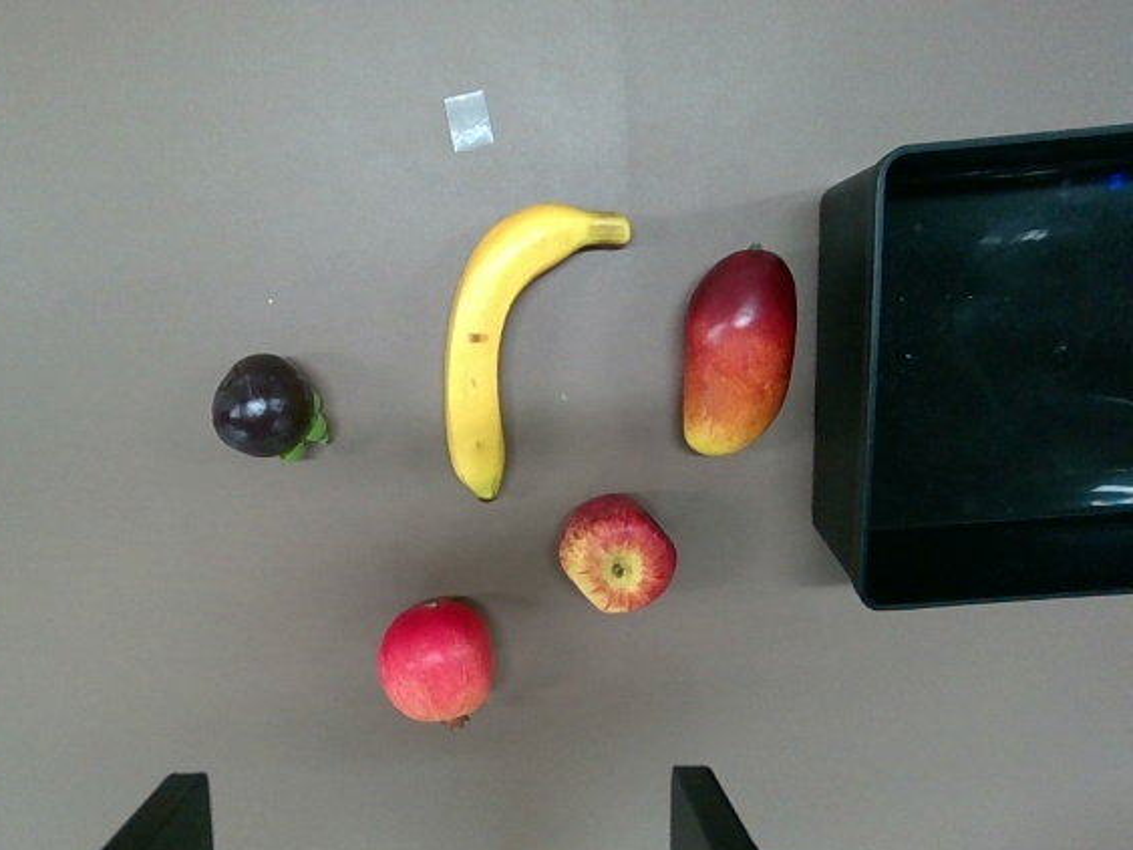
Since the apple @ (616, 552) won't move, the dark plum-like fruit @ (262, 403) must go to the right in the image to meet it.
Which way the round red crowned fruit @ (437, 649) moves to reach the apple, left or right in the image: right.
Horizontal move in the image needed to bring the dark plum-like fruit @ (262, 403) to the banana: right.
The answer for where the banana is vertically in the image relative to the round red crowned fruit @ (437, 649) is up.
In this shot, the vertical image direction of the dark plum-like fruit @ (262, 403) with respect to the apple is up.
